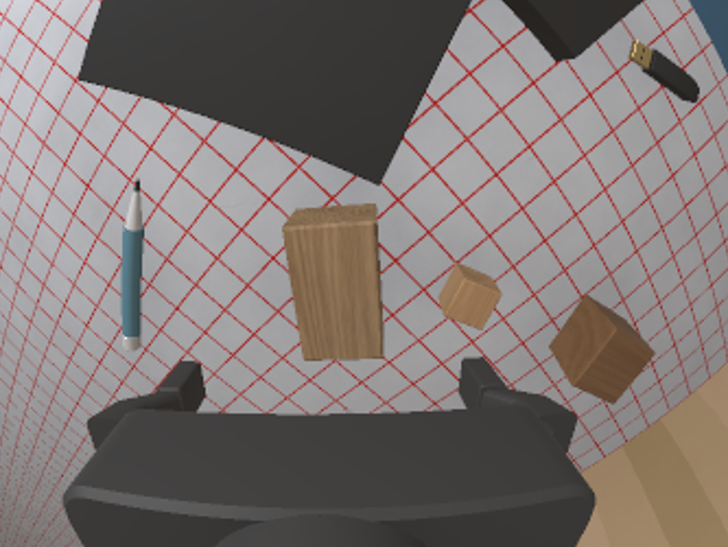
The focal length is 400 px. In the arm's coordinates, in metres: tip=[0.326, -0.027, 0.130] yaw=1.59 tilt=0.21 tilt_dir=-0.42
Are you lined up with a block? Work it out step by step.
Block: at (335, 281)
Where the gripper would land: (342, 304)
Gap right in the picture ≈ -0.003 m
Gap up in the picture ≈ 0.012 m
Picture right, in the arm's axes = (cos(yaw), sin(yaw)) = (cos(1.59), sin(1.59)) = (-0.019, 1.000)
Picture up, in the arm's axes = (-sin(yaw), cos(yaw)) = (-1.000, -0.019)
Move = gap right × picture right + gap up × picture up = -0.003 × (-0.019, 1.000) + 0.012 × (-1.000, -0.019) = (-0.012, -0.003) m
Target = tip + move = (0.326, -0.027) + (-0.012, -0.003) = (0.314, -0.030) m
Distance to move = √((-0.012)² + (-0.003)²) = 0.012 m
Lined up (within 0.02 m)? 0.012 < 0.02, so yes
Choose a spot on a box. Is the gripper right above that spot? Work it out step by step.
Box: at (294, 14)
Where the gripper would land: (342, 304)
Gap right in the picture ≈ -0.020 m
Gap up in the picture ≈ 0.134 m
Picture right, in the arm's axes = (cos(yaw), sin(yaw)) = (cos(1.59), sin(1.59)) = (-0.019, 1.000)
Picture up, in the arm's axes = (-sin(yaw), cos(yaw)) = (-1.000, -0.019)
Move = gap right × picture right + gap up × picture up = -0.020 × (-0.019, 1.000) + 0.134 × (-1.000, -0.019) = (-0.134, -0.023) m
Target = tip + move = (0.326, -0.027) + (-0.134, -0.023) = (0.192, -0.050) m
Distance to move = √((-0.134)² + (-0.023)²) = 0.136 m
Lined up (within 0.02 m)? 0.136 ≥ 0.02, so no
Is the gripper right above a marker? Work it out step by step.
Marker: at (132, 272)
Where the gripper would land: (342, 304)
Gap right in the picture ≈ -0.129 m
Gap up in the picture ≈ 0.006 m
Picture right, in the arm's axes = (cos(yaw), sin(yaw)) = (cos(1.59), sin(1.59)) = (-0.019, 1.000)
Picture up, in the arm's axes = (-sin(yaw), cos(yaw)) = (-1.000, -0.019)
Move = gap right × picture right + gap up × picture up = -0.129 × (-0.019, 1.000) + 0.006 × (-1.000, -0.019) = (-0.004, -0.129) m
Target = tip + move = (0.326, -0.027) + (-0.004, -0.129) = (0.322, -0.156) m
Distance to move = √((-0.004)² + (-0.129)²) = 0.129 m
Lined up (within 0.02 m)? 0.129 ≥ 0.02, so no
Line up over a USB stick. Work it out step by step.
USB stick: at (665, 71)
Where the gripper would land: (342, 304)
Gap right in the picture ≈ 0.173 m
Gap up in the picture ≈ 0.135 m
Picture right, in the arm's axes = (cos(yaw), sin(yaw)) = (cos(1.59), sin(1.59)) = (-0.019, 1.000)
Picture up, in the arm's axes = (-sin(yaw), cos(yaw)) = (-1.000, -0.019)
Move = gap right × picture right + gap up × picture up = 0.173 × (-0.019, 1.000) + 0.135 × (-1.000, -0.019) = (-0.138, 0.170) m
Target = tip + move = (0.326, -0.027) + (-0.138, 0.170) = (0.188, 0.143) m
Distance to move = √((-0.138)² + 0.170²) = 0.219 m
Lined up before the move (within 0.02 m)? 0.219 ≥ 0.02, so no
